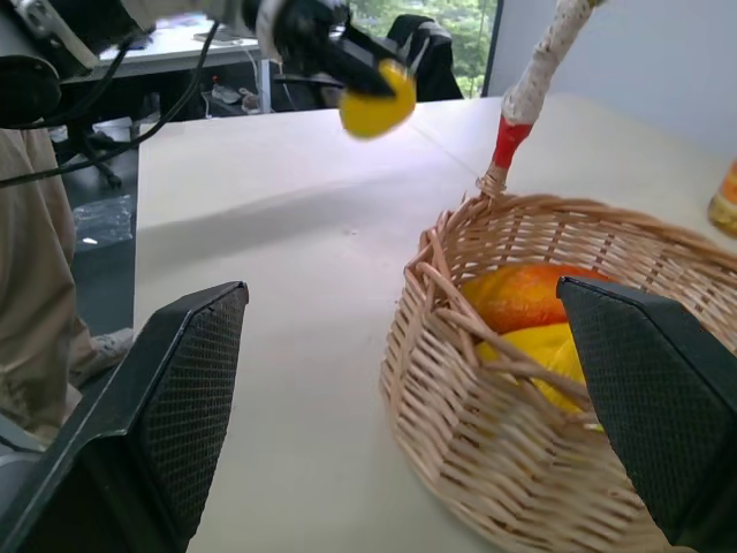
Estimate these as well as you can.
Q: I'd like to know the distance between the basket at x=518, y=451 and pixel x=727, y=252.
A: About 17.0 cm apart.
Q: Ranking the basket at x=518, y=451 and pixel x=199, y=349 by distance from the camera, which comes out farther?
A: The basket at x=518, y=451 is the more distant one.
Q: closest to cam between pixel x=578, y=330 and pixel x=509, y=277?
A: Should be pixel x=578, y=330.
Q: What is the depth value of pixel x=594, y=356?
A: Somewhere near 8.8 cm.
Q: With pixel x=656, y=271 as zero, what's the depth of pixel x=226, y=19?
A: Around 4.9 cm deeper.
